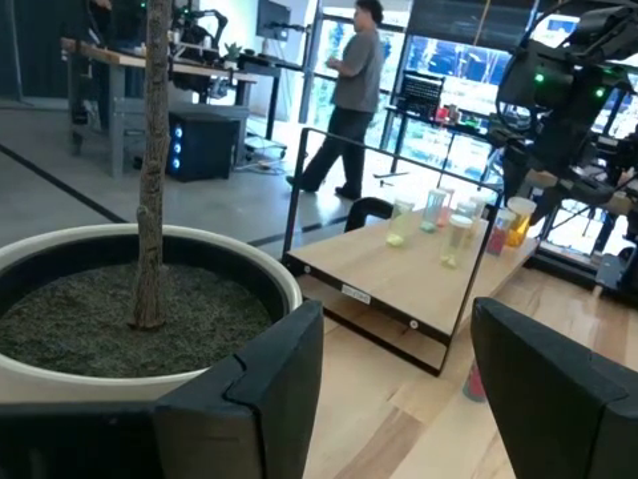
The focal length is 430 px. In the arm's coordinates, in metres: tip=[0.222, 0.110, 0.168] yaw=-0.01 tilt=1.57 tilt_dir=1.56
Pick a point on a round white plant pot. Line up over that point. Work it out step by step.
Round white plant pot: at (3, 381)
Where the gripper would land: below the image
Offset right in the image ~ -0.109 m
Offset up in the image ~ 0.010 m
Image right, in the arm's axes = (cos(yaw), sin(yaw)) = (cos(-0.01), sin(-0.01)) = (1.000, -0.010)
Image up, in the arm's axes = (-sin(yaw), cos(yaw)) = (0.010, 1.000)
Move = offset right * image right + offset up * image up = -0.109 * (1.000, -0.010) + 0.010 * (0.010, 1.000) = (-0.109, 0.011) m
Goal = tip + move = (0.222, 0.110) + (-0.109, 0.011) = (0.113, 0.121) m
Length of the move = sqrt((-0.109)**2 + 0.011**2) = 0.110 m
Lined up already (within 0.02 m)? 0.110 >= 0.02, so no
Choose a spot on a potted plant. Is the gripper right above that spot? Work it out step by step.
Potted plant: at (80, 326)
Where the gripper would land: below the image
Offset right in the image ~ -0.114 m
Offset up in the image ~ 0.056 m
Image right, in the arm's axes = (cos(yaw), sin(yaw)) = (cos(-0.01), sin(-0.01)) = (1.000, -0.010)
Image up, in the arm's axes = (-sin(yaw), cos(yaw)) = (0.010, 1.000)
Move = offset right * image right + offset up * image up = -0.114 * (1.000, -0.010) + 0.056 * (0.010, 1.000) = (-0.113, 0.057) m
Goal = tip + move = (0.222, 0.110) + (-0.113, 0.057) = (0.109, 0.167) m
Length of the move = sqrt((-0.113)**2 + 0.057**2) = 0.127 m
Lined up (within 0.02 m)? 0.127 >= 0.02, so no
